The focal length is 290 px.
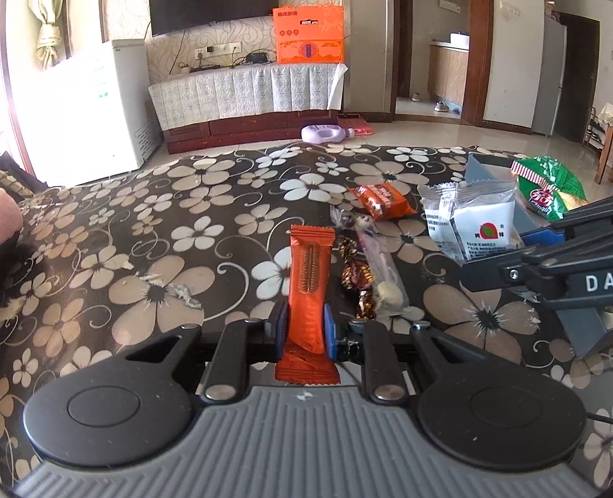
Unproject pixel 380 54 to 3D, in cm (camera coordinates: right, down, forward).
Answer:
(55.8, -139.5, 176.9)

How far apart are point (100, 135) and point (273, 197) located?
166.9cm

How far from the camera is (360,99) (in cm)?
200.3

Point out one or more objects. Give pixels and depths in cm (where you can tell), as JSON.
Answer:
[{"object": "white freezer", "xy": [100, 111], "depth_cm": 122.2}, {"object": "purple bottle", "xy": [326, 132], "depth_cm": 163.5}, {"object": "clear wrapped sweet", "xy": [383, 276]}, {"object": "long orange bar wrapper", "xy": [308, 279], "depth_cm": 15.7}, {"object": "orange box", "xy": [309, 34], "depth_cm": 134.7}, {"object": "flowered tablecloth", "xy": [153, 238], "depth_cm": 28.1}]

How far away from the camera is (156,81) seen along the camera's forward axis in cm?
167.6

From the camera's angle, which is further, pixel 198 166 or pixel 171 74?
pixel 171 74

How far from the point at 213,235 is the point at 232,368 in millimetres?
228

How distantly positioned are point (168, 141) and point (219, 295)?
1.808m

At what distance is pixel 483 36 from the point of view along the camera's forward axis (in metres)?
1.682

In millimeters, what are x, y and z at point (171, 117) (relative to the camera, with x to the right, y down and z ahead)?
(-855, -782, 1558)

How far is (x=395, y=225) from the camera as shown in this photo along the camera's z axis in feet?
0.925

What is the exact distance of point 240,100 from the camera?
1.562 m

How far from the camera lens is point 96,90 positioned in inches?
44.58

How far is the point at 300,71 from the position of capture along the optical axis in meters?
1.476

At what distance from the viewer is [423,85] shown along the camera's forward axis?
3022 mm

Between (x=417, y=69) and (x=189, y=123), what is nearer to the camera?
(x=189, y=123)

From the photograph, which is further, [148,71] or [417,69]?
[417,69]

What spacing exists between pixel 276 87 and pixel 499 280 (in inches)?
67.53
